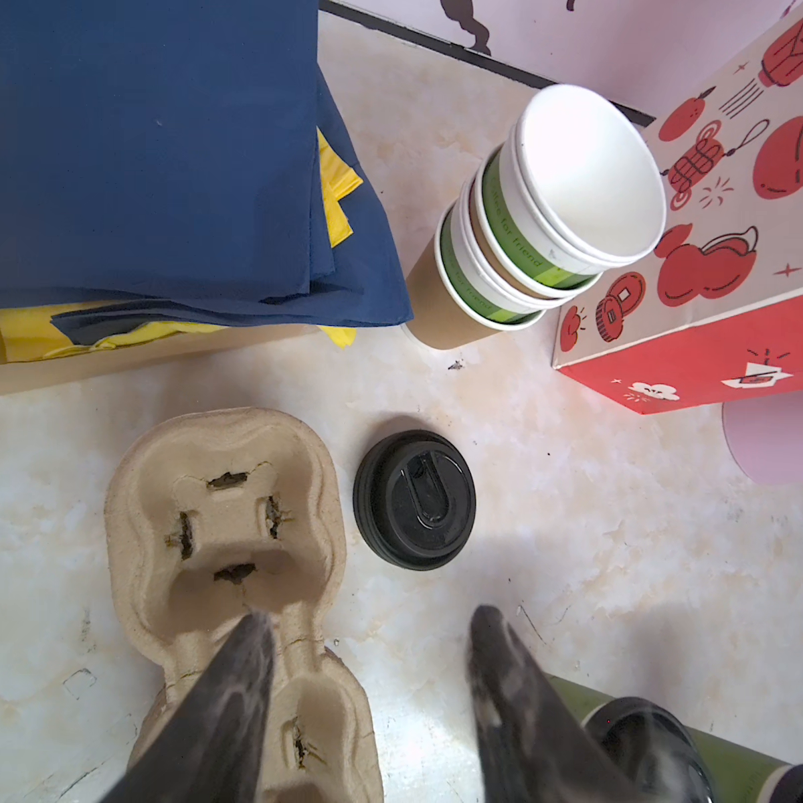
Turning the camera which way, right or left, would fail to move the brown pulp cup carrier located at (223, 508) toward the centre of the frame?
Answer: Right.
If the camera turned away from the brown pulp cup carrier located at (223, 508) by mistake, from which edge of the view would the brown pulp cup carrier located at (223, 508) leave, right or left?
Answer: Left.
